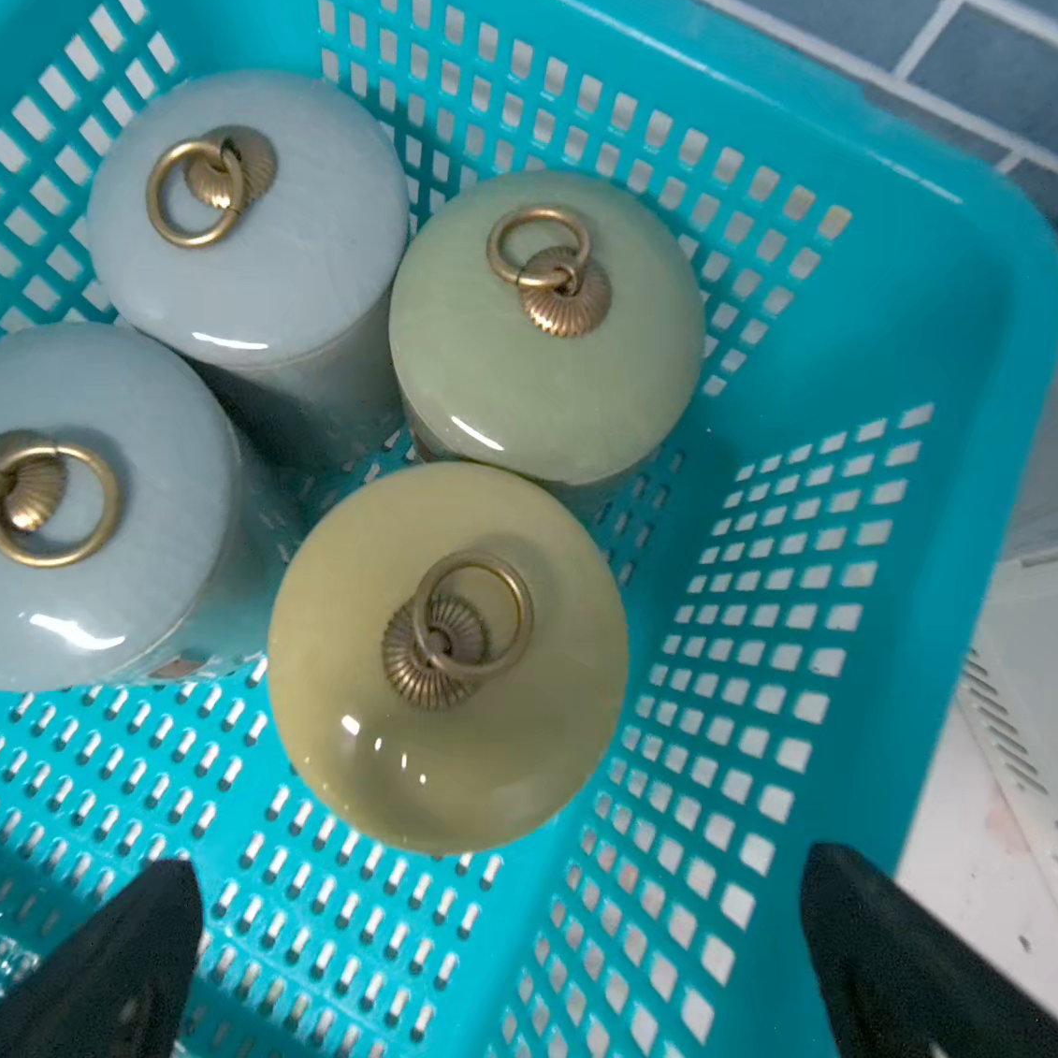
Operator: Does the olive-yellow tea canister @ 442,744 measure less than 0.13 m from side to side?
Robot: Yep.
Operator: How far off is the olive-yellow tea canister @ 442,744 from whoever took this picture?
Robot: Approx. 129 mm.
